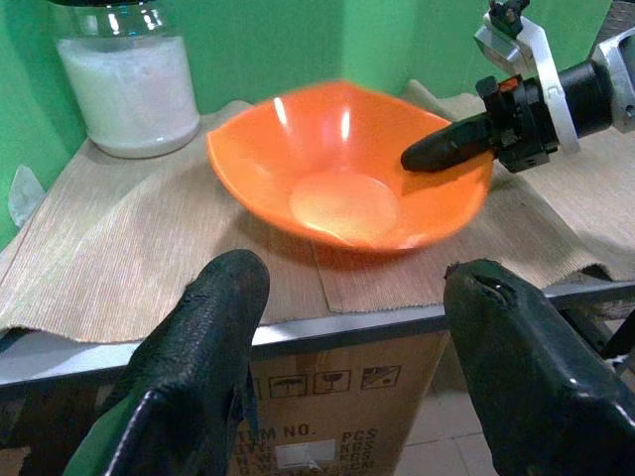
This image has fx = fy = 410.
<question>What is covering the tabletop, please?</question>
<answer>Beige, woven-looking mats or cloth</answer>
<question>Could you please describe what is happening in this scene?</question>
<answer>A robotic gripper on the right is holding or touching the rim of an orange bowl above a table. A clear container of white contents stands behind it against a green backdrop, and a printed cardboard box is visible below the table. Two dark gripper fingers reach in from the bottom of the view.</answer>
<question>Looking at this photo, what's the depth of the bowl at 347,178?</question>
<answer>351 millimetres</answer>
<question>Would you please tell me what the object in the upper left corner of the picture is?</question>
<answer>It is a clear jar with a dark lid and white contents.</answer>
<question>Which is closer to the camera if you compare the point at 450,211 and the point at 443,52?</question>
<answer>The point at 450,211</answer>
